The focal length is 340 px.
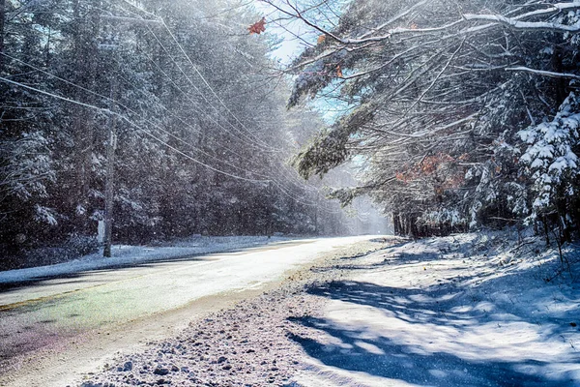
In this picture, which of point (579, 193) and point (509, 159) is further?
point (509, 159)

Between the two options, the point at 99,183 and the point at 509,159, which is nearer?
the point at 509,159

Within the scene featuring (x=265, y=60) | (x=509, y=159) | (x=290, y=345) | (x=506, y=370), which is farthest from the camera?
(x=265, y=60)

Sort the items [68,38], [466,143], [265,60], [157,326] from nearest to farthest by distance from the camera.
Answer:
[157,326]
[466,143]
[68,38]
[265,60]

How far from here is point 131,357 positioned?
3.12 m

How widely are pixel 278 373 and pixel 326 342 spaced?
86 centimetres

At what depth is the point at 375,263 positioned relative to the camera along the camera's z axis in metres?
10.6

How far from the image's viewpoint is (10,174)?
13.6 meters

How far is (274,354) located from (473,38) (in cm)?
649

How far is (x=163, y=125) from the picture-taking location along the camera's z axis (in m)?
25.5

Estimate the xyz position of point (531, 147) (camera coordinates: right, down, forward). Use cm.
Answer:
(299, -57, 422)

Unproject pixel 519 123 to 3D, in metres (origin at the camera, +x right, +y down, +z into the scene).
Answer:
(4.31, -1.31, 6.39)

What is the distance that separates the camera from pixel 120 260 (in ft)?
46.9

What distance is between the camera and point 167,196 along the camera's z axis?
28000 millimetres

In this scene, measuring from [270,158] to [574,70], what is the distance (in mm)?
33438

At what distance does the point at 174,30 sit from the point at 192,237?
18.1 meters

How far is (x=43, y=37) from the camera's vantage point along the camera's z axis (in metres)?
19.8

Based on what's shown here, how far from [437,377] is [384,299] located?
294cm

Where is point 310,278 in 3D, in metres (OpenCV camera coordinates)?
(0.49, 2.01, 8.09)

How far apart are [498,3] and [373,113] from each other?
268 centimetres

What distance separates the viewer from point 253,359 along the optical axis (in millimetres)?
3037

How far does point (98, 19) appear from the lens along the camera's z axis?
2091 cm

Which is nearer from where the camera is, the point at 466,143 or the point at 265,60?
the point at 466,143
